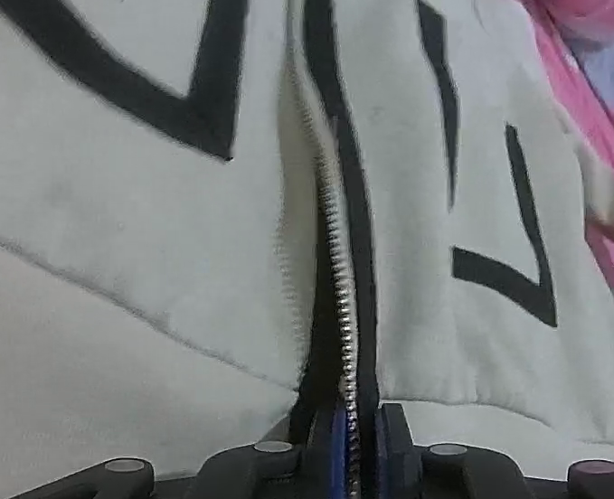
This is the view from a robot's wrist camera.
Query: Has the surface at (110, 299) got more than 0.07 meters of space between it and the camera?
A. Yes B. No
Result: A
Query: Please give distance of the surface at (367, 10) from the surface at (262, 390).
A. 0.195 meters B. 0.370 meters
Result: A
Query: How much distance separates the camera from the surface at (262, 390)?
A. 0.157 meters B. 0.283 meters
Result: A
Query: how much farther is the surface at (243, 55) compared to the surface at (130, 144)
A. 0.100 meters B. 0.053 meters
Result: B
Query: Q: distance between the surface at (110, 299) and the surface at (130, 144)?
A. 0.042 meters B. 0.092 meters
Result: A
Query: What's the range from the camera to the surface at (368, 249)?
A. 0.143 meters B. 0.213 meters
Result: B
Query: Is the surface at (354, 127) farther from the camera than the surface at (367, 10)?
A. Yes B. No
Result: B
